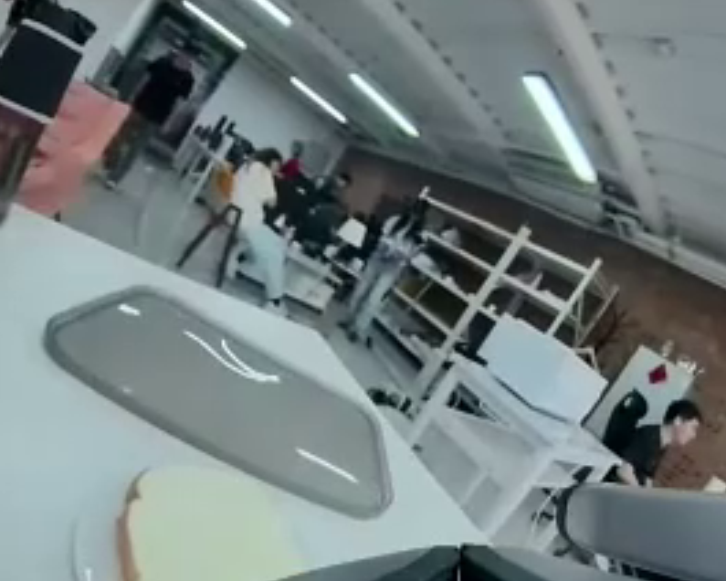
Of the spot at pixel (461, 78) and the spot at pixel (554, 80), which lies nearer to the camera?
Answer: The spot at pixel (554, 80)
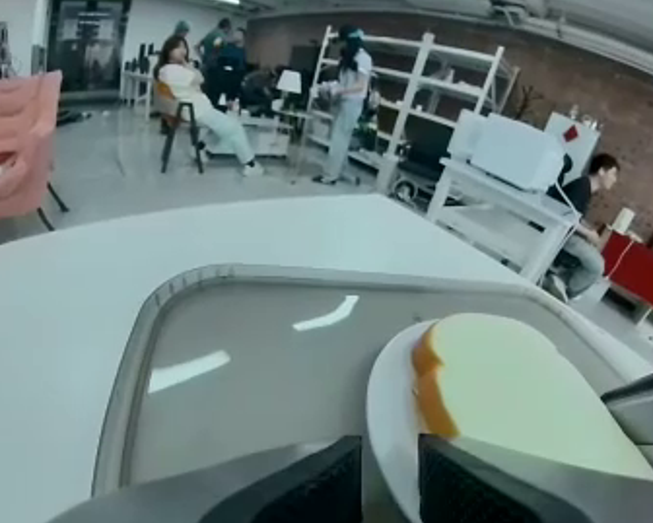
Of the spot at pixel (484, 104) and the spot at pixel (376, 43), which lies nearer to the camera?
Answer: The spot at pixel (484, 104)
